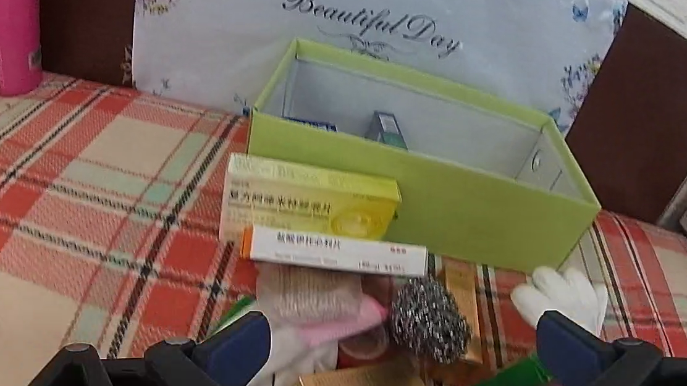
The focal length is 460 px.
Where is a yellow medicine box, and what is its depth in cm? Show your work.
Location: (309, 200)
Edge pixels: (223, 195), (395, 216)
Span in pixels = sqrt((395 - 223)**2 + (216 - 195)**2) = 173 px
True span ~ 12.1 cm
Depth = focal length * true span / span in pixels = 460 * 12.1 / 173 = 32.2 cm
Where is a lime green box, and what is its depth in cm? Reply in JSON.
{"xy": [470, 212], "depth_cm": 35.3}
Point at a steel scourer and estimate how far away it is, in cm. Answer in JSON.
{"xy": [430, 320], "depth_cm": 25.0}
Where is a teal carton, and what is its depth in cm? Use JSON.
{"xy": [386, 130], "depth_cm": 44.0}
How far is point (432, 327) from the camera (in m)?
0.249
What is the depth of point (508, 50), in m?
0.437
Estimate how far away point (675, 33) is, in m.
0.427
